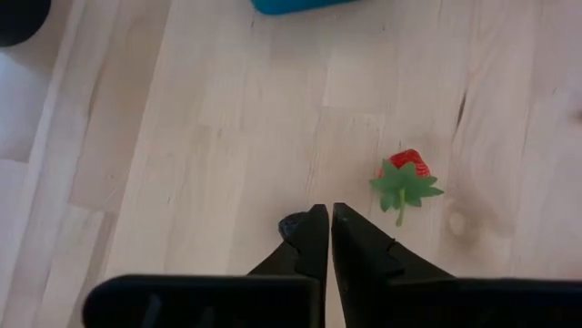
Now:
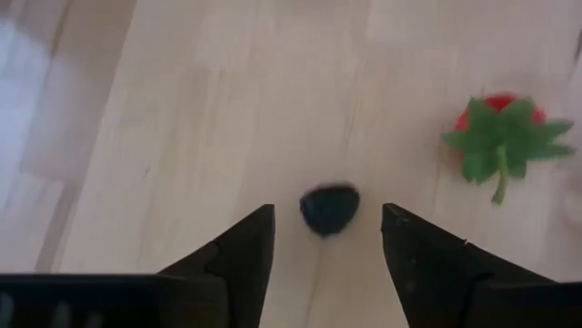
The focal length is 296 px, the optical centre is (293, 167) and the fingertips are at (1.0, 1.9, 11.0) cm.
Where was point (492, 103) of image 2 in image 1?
[395, 163]
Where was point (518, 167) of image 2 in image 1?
[414, 201]
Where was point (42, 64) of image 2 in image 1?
[81, 122]
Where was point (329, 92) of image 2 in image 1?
[297, 146]
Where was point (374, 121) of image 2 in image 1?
[328, 167]
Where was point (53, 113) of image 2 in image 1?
[92, 159]
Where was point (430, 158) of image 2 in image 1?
[366, 192]
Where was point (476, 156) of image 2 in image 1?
[389, 193]
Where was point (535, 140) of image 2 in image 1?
[421, 186]
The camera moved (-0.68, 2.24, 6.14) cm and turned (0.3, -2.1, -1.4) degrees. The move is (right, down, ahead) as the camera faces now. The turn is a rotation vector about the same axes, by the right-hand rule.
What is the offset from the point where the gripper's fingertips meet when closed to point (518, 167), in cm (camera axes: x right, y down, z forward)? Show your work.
Match in image 1: (414, 201)
Lens distortion: small
Without the rotation = (414, 201) rotated by (-0.3, 2.1, 1.4) degrees = (426, 206)
Disparity in x = 426 − 518 = -92 px
Pixels from centre = 426 − 293 = 133 px
Depth = (focal length × move right − pixels from centre × move ahead) ÷ disparity = (296 × (-0.68) − 133 × 6.14) ÷ (-92) = (-201.28 − 816.62) ÷ (-92) = -1017.9 ÷ (-92) = 11.1 cm
Right of the camera ≈ 8.6 cm
Down from the camera ≈ 0.0 cm
Offset = (right, down, depth) − fingertips = (8.6, 0.0, 11.1) − (1.0, 1.9, 11.0) = (7.6, -1.9, 0.1) cm
Between the fingers? no
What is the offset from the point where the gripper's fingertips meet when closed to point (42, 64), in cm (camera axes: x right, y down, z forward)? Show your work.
Match in image 1: (81, 122)
Lens distortion: small
Without the rotation = (81, 122) rotated by (-0.3, 2.1, 1.4) degrees = (98, 120)
Disparity in x = 98 − 42 = 56 px
Pixels from centre = 98 − 293 = -195 px
Depth = (focal length × move right − pixels from centre × move ahead) ÷ disparity = (296 × (-0.68) − (-195) × 6.14) ÷ 56 = (-201.28 − (-1197.3)) ÷ 56 = 996.02 ÷ 56 = 17.8 cm
Right of the camera ≈ -15.4 cm
Down from the camera ≈ -6.3 cm
Offset = (right, down, depth) − fingertips = (-15.4, -6.3, 17.8) − (1.0, 1.9, 11.0) = (-16.4, -8.2, 6.8) cm
Between the fingers? no
